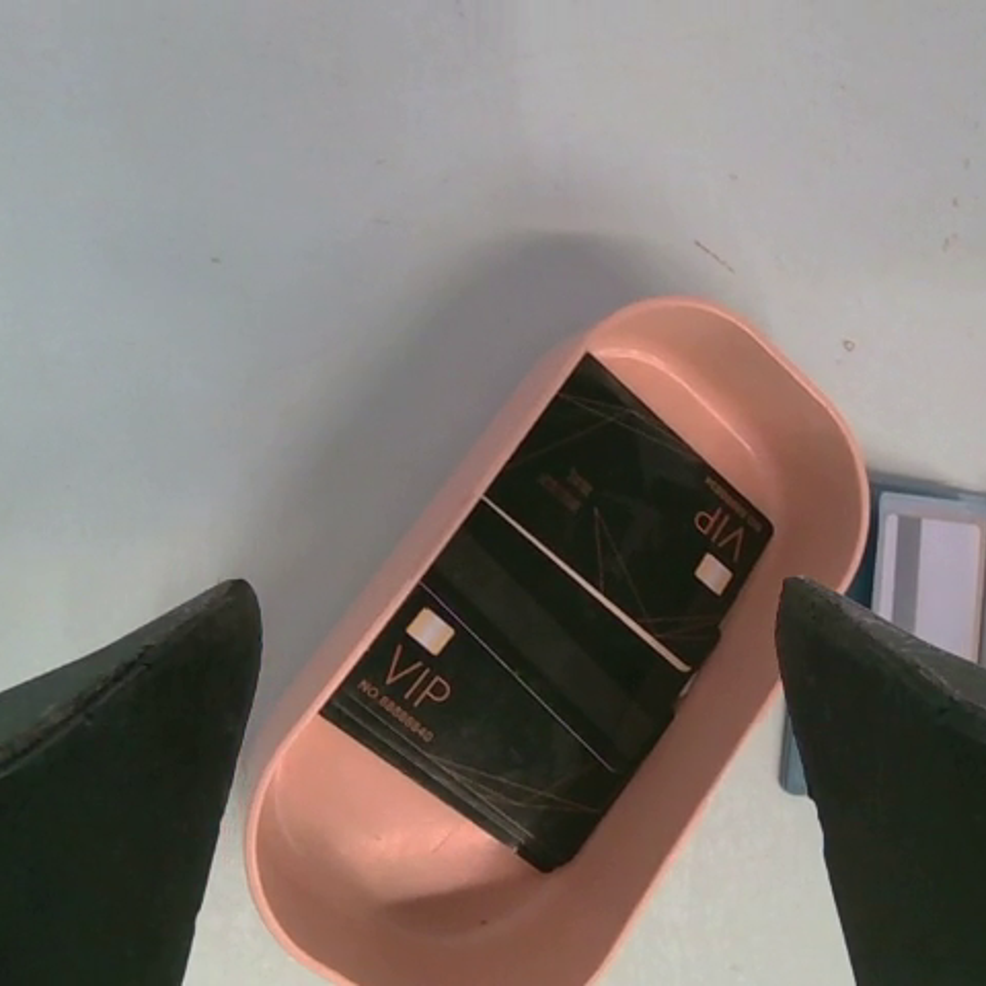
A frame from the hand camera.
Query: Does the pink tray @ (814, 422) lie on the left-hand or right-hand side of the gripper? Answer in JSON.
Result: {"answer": "right"}
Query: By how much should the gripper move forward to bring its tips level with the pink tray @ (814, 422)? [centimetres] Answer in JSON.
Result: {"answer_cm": 9.2}
